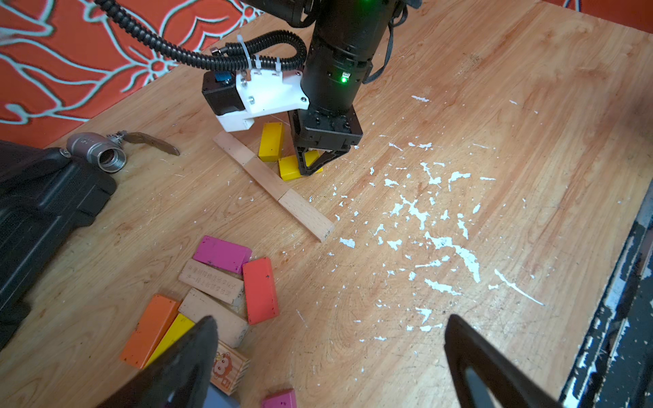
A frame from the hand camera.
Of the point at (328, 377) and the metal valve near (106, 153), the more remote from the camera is the metal valve near (106, 153).
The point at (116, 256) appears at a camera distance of 0.292 m.
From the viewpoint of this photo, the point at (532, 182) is 0.297 m away.
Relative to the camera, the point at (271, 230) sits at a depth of 0.294 m.
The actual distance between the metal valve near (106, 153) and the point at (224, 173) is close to 0.179 m.
